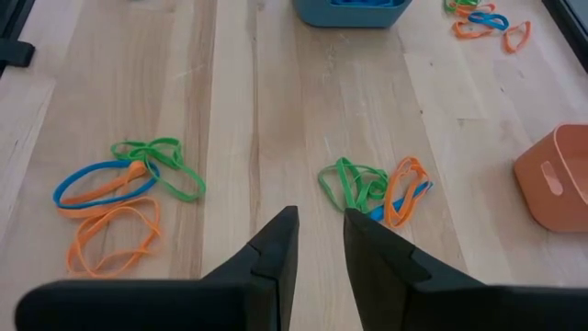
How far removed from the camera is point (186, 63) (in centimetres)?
30.9

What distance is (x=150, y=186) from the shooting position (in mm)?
245

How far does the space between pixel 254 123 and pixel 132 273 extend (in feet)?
0.54

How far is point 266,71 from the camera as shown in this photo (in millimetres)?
325

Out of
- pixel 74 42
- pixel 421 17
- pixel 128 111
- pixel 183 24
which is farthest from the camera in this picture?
pixel 421 17

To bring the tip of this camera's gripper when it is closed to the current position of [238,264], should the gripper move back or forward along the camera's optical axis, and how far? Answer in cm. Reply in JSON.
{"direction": "back", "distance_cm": 4.6}

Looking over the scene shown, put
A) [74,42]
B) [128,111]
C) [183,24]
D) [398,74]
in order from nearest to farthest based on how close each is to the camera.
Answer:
[128,111] < [74,42] < [183,24] < [398,74]

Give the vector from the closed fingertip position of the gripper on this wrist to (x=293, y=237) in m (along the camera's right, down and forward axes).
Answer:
(-0.011, 0.000, -0.030)

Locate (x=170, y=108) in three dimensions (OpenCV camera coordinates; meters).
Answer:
(-0.119, -0.055, 0.283)

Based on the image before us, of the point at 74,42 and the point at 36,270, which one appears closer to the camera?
the point at 36,270

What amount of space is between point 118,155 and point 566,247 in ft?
1.44

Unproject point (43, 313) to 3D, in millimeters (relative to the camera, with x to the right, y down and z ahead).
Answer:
(-30, 17, 35)

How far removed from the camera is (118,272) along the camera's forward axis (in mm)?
217

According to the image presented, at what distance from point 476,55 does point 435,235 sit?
0.28 m

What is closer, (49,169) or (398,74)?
(49,169)

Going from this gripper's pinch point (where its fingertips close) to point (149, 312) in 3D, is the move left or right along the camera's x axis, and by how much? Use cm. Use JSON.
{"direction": "left", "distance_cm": 2.8}

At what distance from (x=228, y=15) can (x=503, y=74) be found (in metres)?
0.37

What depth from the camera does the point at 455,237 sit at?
0.28 metres

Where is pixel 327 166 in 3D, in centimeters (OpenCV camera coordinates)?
(3.1, 0.0, 28.7)

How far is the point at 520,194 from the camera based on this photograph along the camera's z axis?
0.32m

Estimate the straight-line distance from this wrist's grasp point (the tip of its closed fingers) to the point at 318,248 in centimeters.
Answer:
15.3

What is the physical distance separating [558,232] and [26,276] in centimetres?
47.2

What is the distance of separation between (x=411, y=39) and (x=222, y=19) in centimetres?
24.4

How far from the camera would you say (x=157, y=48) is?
12.23 inches

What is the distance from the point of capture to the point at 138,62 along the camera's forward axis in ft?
0.98

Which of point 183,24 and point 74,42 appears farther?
point 183,24

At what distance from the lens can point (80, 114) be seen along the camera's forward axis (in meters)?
0.26
